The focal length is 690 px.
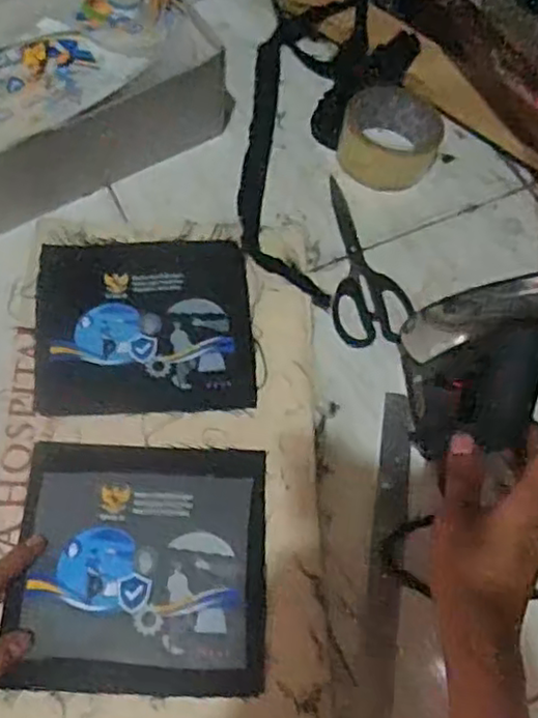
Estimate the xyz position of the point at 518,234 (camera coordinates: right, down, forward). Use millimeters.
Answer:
(244, -122, 686)

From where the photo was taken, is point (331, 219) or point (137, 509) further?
point (331, 219)

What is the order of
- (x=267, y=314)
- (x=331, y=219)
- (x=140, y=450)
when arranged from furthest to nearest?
1. (x=331, y=219)
2. (x=267, y=314)
3. (x=140, y=450)

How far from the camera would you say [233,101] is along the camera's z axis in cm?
72.4

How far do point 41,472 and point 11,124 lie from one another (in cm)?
32.9

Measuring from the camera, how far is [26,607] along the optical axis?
480 mm

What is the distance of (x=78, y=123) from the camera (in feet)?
1.857

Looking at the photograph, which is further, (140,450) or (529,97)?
(529,97)

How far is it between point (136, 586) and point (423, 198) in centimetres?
45.7

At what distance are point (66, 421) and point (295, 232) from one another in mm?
274

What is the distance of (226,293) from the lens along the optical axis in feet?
1.983

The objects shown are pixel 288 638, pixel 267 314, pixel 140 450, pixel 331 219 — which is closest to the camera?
pixel 288 638

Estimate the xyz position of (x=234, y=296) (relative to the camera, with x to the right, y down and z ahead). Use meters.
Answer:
(-0.030, -0.054, 0.602)

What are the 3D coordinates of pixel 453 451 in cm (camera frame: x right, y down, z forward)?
(11.9, 6.0, 45.3)

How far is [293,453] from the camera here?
54.6 centimetres

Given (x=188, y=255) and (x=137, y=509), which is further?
(x=188, y=255)

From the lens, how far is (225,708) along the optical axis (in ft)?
1.540

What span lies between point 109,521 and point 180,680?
121 mm

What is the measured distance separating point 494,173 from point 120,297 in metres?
0.400

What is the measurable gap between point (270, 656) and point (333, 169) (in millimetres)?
455

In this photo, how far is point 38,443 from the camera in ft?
1.753

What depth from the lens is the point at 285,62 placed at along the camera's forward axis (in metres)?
0.757

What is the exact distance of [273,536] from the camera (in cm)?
51.7
